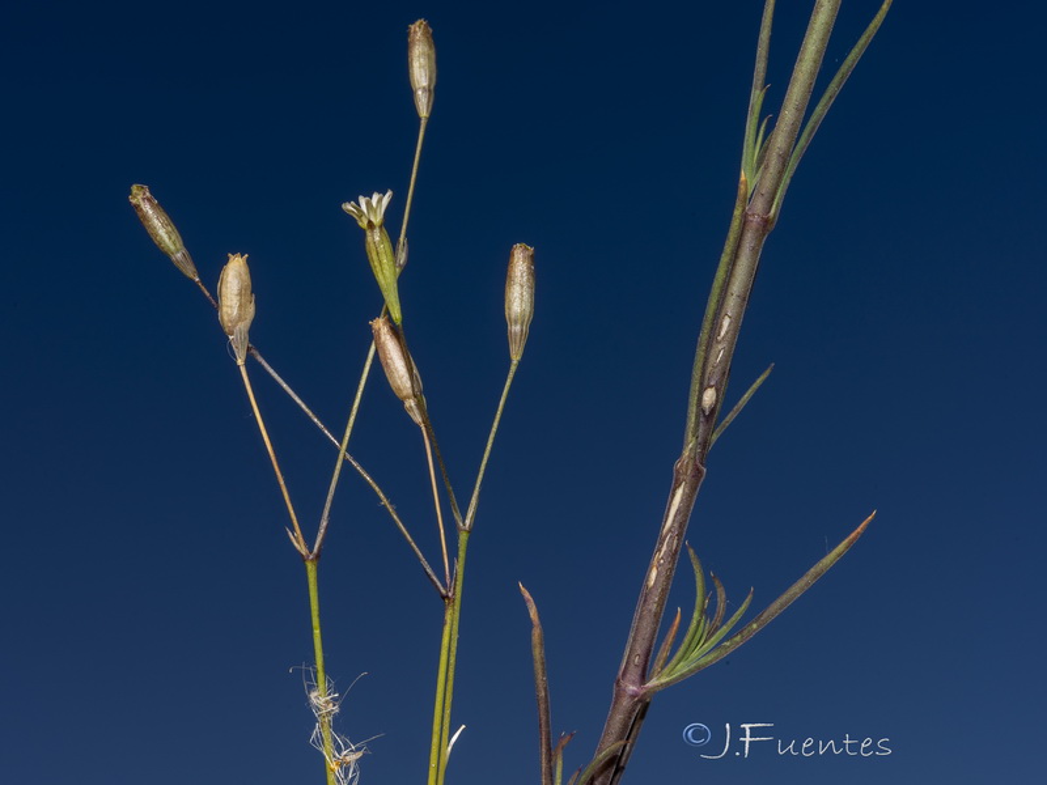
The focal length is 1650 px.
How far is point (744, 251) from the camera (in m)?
0.159
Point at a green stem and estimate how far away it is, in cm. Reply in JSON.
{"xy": [490, 446], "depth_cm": 16.2}
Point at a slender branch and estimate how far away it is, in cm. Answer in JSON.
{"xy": [275, 465], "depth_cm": 16.2}
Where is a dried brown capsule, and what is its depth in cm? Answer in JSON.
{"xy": [520, 297], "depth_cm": 17.1}
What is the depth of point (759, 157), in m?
0.162
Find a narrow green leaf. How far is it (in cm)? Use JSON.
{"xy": [766, 614], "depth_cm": 16.0}
